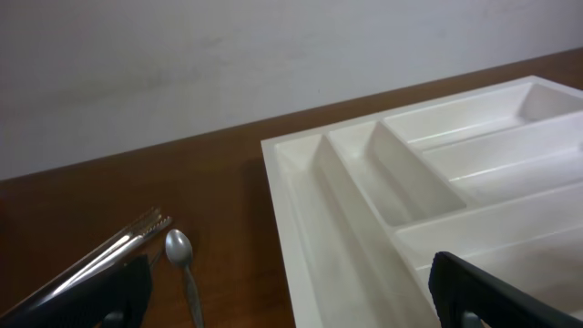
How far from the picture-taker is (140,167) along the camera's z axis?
1.781 feet

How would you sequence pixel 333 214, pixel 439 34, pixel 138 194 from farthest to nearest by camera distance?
pixel 439 34
pixel 138 194
pixel 333 214

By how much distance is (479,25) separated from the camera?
1.971 ft

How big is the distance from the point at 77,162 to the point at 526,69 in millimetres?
950

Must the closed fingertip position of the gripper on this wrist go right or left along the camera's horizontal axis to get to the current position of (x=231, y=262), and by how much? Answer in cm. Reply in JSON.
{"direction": "left", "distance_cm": 6.4}

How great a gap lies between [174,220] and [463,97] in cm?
45.2

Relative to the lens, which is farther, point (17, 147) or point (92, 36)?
point (17, 147)

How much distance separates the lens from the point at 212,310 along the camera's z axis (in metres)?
0.274

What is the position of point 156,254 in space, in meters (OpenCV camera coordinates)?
(-0.159, 0.105, 0.345)

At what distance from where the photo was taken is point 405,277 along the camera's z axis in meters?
0.226

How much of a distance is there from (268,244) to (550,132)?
370 millimetres

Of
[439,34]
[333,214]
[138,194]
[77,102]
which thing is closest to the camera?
[333,214]

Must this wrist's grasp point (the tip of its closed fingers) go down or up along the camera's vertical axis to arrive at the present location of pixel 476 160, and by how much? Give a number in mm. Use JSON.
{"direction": "up", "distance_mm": 38}

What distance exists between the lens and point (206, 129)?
0.618 meters

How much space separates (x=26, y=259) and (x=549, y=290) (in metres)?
0.573

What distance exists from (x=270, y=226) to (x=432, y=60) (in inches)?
20.07

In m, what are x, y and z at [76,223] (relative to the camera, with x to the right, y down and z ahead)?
(-0.315, 0.086, 0.429)

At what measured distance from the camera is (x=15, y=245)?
1.342 feet

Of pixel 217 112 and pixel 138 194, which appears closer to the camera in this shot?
pixel 138 194

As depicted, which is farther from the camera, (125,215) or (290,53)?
(290,53)

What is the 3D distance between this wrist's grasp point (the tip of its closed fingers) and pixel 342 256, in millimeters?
219

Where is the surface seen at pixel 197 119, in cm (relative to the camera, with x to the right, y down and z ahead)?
(-19.5, -9.2, 60.5)

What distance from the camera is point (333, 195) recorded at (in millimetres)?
377

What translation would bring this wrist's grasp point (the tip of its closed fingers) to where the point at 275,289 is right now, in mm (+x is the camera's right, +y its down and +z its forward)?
(-15, 85, 186)

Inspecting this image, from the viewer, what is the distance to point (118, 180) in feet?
1.687

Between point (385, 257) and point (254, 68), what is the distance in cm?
44.2

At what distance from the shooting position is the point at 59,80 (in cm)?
53.1
